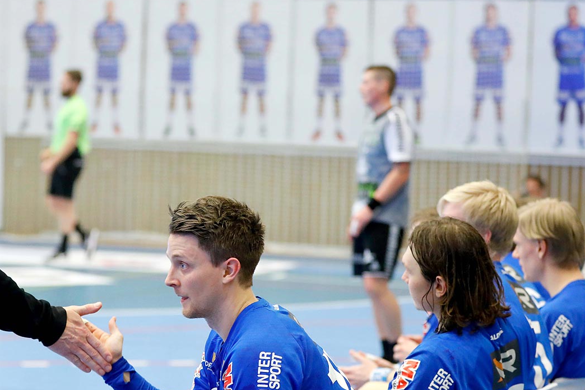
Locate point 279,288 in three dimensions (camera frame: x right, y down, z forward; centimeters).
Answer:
(-15, 108, 1228)

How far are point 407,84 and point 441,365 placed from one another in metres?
12.9

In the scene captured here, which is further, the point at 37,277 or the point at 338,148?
the point at 338,148

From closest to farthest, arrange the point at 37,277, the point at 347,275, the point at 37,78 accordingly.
the point at 37,277 → the point at 347,275 → the point at 37,78

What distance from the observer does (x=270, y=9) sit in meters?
16.0

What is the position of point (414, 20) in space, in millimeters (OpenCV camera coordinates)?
(1730, -2480, 15431)

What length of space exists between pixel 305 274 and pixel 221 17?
14.6 feet

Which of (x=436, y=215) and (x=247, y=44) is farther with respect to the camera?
(x=247, y=44)

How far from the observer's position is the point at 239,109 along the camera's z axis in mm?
16054

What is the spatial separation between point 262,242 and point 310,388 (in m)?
0.46

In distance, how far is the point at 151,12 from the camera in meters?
16.4

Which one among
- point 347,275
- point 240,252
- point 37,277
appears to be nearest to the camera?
point 240,252

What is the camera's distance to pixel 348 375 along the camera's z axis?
12.5 ft

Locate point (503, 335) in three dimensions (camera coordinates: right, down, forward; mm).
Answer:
(592, 394, 3009)

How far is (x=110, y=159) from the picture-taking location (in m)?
16.7

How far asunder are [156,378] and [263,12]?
9705 millimetres

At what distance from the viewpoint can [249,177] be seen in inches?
634

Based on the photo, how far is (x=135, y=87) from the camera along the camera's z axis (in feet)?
54.2

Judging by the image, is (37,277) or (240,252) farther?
(37,277)

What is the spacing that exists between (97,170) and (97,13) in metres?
2.43

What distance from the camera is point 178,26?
16316mm

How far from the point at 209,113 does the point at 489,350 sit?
44.2 ft

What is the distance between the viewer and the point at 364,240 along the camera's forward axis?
751cm
